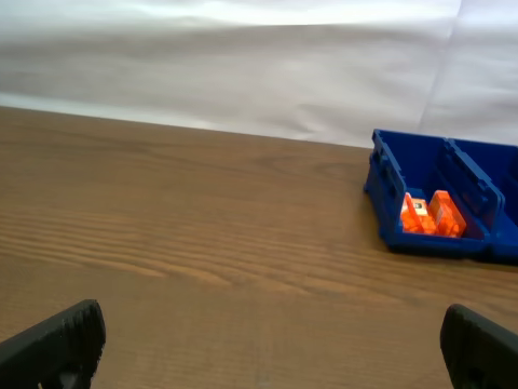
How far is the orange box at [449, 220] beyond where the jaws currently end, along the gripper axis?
262 millimetres
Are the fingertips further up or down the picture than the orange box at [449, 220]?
down
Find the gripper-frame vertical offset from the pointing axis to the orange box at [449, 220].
down by 117 millimetres
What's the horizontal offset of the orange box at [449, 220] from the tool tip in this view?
right by 180 millimetres
